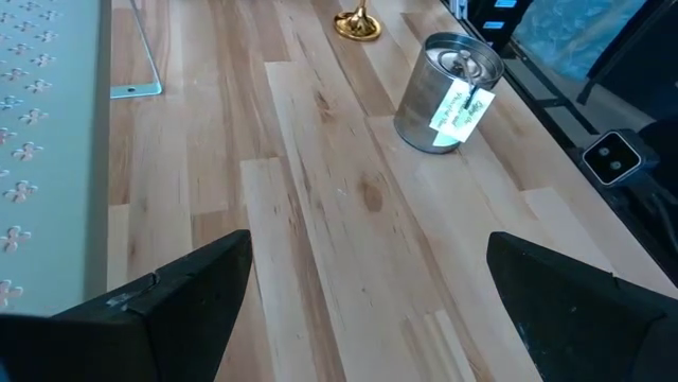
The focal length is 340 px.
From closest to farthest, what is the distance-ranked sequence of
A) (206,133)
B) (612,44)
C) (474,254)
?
(474,254) → (206,133) → (612,44)

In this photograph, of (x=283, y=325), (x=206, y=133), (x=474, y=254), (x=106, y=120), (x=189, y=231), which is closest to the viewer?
(x=106, y=120)

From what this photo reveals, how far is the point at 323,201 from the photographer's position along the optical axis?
0.305 metres

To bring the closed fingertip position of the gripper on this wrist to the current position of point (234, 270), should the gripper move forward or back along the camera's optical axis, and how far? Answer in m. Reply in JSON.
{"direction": "back", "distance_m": 0.018}

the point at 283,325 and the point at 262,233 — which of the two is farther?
the point at 262,233

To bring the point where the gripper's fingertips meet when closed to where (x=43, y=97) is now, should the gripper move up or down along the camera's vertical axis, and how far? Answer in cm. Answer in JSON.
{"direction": "up", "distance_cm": 5.5}

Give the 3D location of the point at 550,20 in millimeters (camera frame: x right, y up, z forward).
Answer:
(1375, 1137, 2232)

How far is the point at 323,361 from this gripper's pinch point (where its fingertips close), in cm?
15.3

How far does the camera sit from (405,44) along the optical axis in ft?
1.573

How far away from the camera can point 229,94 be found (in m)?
0.364

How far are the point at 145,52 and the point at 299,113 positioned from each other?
18.9 cm

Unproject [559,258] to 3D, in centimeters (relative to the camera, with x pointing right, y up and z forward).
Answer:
(5.5, -1.6, 8.5)

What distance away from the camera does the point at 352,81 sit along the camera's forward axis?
411 mm

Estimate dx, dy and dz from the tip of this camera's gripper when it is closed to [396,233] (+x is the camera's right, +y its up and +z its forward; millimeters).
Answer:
(38, -16, 188)

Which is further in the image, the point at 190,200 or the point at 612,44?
the point at 612,44

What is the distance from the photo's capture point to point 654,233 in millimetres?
338

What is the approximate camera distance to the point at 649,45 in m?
1.949

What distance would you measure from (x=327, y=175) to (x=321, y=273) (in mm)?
97

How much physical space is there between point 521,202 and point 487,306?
4.93 inches

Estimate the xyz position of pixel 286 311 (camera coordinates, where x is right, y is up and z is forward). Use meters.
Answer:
(-0.039, -0.084, 0.245)

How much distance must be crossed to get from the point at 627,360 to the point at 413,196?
26.4 cm

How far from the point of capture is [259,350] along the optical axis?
0.227 metres

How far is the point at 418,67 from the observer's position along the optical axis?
0.314 m

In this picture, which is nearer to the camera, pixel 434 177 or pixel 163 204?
pixel 163 204

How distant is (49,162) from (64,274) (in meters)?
0.043

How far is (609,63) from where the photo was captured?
208.3 cm

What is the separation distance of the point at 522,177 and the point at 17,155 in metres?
0.391
